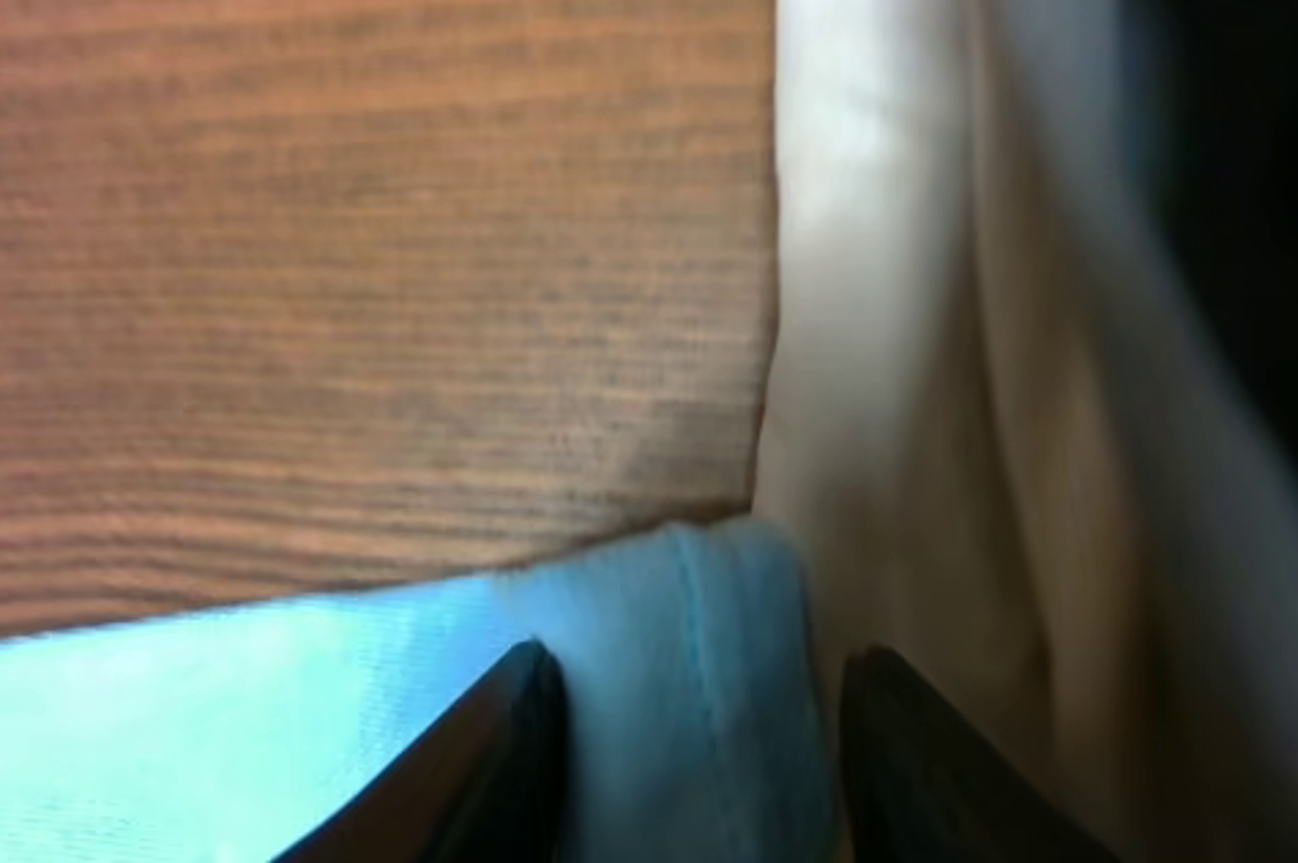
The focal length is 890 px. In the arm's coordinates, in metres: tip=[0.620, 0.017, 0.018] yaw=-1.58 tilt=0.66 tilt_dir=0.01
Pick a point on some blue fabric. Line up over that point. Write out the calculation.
Blue fabric: pixel (170, 738)
Going straight down, the gripper lands at: (700, 681)
Offset right in the image ≈ -0.068 m
Offset up in the image ≈ -0.009 m
Image right, in the arm's axes = (cos(yaw), sin(yaw)) = (cos(-1.58), sin(-1.58)) = (-0.009, -1.000)
Image up, in the arm's axes = (-sin(yaw), cos(yaw)) = (1.000, -0.009)
Move = offset right × image right + offset up × image up = -0.068 × (-0.009, -1.000) + (-0.009) × (1.000, -0.009) = (-0.008, 0.068) m
Goal = tip + move = (0.620, 0.017) + (-0.008, 0.068) = (0.612, 0.085) m
Length of the move = √((-0.008)² + 0.068²) = 0.068 m
Lined up before the move (within 0.02 m)? 0.068 ≥ 0.02, so no
